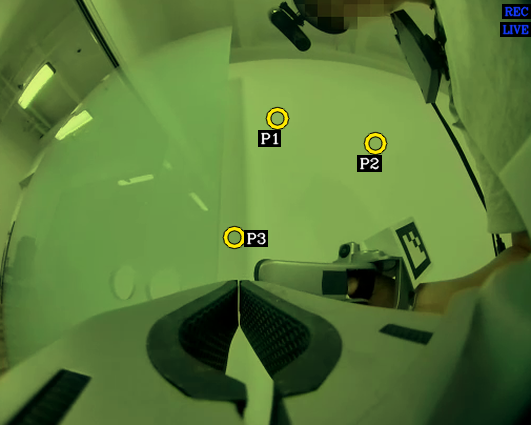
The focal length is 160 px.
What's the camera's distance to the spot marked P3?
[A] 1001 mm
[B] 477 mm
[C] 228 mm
B
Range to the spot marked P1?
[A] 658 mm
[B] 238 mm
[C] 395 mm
A
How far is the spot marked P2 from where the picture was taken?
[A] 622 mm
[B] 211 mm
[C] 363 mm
A
